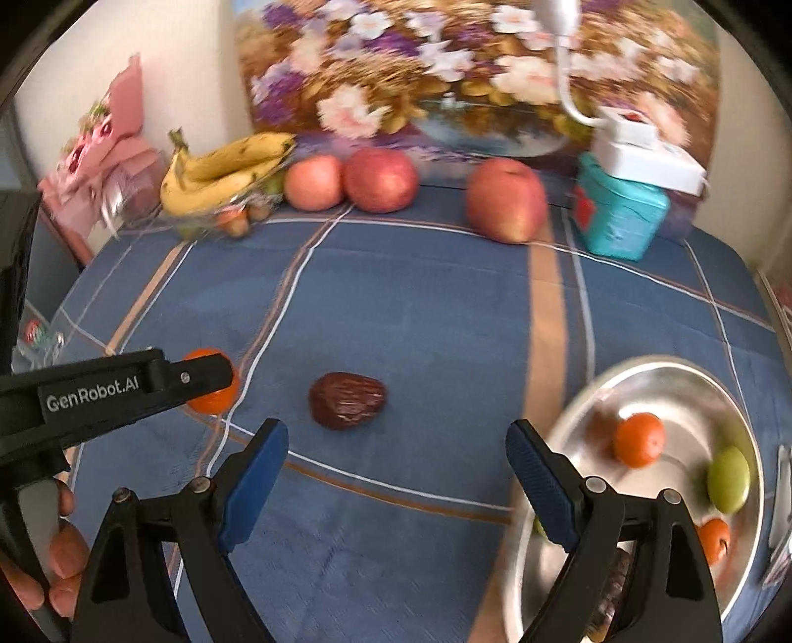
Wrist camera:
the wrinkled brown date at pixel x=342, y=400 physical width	3.1 centimetres
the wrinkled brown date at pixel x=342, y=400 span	4.4 centimetres
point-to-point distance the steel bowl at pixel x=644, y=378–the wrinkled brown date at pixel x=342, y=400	19.0 centimetres
